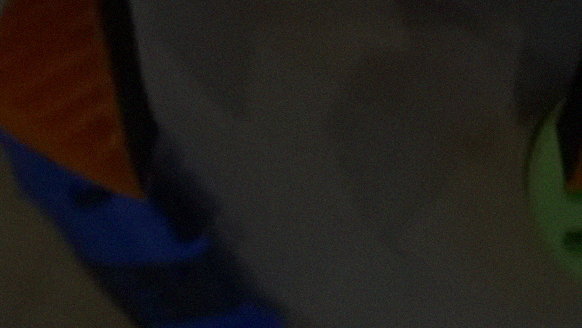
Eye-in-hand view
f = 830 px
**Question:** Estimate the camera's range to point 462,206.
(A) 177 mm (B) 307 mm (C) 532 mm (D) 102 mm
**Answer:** (B) 307 mm

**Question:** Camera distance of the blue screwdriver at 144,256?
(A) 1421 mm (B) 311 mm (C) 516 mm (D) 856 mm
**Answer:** (B) 311 mm

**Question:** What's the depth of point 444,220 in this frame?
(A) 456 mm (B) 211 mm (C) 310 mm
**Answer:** (C) 310 mm

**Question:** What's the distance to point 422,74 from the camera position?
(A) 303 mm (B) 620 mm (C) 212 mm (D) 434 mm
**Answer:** (A) 303 mm

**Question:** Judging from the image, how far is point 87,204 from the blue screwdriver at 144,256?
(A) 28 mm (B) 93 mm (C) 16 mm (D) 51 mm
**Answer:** (A) 28 mm

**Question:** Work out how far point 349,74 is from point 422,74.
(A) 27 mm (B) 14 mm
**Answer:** (A) 27 mm

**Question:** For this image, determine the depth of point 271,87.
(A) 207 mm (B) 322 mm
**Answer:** (B) 322 mm

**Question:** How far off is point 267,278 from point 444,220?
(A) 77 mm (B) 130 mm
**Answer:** (A) 77 mm

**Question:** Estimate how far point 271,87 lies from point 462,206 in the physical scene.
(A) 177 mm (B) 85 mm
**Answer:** (B) 85 mm

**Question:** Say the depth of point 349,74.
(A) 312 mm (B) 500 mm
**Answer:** (A) 312 mm

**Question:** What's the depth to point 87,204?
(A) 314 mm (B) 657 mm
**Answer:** (A) 314 mm

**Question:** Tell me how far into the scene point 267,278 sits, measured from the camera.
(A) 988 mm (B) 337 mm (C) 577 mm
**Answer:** (B) 337 mm

